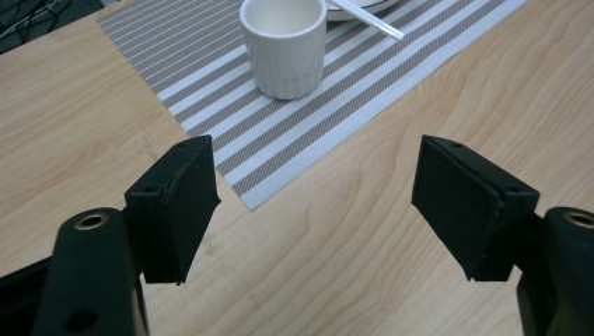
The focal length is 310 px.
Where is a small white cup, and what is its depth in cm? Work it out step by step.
Position in the image: (283, 24)
Endpoints: (247, 49), (324, 49)
Apparent span = 324 − 247 = 77 px
True span ≈ 5.8 cm
Distance from the camera = focal length × true span / apparent span = 310 × 5.8 / 77 = 23.4 cm
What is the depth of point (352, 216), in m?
0.212
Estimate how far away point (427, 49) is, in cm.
29.0
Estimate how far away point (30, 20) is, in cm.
147.8
